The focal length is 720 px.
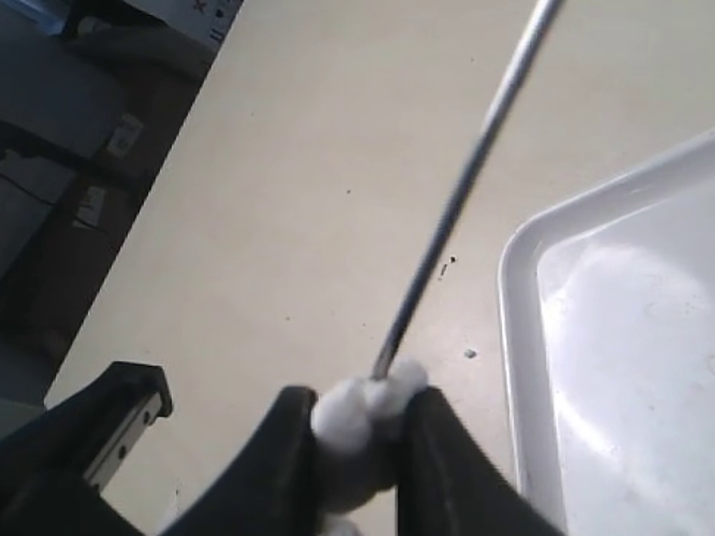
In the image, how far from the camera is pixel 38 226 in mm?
1894

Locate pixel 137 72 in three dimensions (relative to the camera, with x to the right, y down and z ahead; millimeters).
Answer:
(-604, -536, 1984)

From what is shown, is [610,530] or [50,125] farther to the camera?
[50,125]

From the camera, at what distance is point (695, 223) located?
0.321 m

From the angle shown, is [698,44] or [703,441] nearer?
[703,441]

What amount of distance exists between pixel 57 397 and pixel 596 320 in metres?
0.713

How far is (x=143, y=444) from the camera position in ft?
2.136

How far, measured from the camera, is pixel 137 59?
1919 millimetres

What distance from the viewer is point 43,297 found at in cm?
191.8

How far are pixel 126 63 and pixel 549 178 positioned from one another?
5.959ft

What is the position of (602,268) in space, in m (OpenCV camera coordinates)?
(0.118, 0.000, 0.348)

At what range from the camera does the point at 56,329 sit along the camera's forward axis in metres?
1.931

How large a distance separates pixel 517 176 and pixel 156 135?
1690 millimetres

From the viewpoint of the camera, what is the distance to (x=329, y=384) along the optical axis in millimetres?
479

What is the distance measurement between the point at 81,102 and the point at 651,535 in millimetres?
1924

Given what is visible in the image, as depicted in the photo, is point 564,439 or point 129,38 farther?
point 129,38

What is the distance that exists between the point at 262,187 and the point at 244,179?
0.145 ft

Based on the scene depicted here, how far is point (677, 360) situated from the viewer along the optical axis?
0.995ft

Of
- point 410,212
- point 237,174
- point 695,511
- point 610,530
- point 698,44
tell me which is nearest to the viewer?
point 695,511

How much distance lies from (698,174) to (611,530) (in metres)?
0.160

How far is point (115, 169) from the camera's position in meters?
1.889

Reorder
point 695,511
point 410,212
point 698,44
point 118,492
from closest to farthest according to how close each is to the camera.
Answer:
point 695,511
point 698,44
point 410,212
point 118,492

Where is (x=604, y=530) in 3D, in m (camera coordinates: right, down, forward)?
(0.101, 0.107, 0.301)
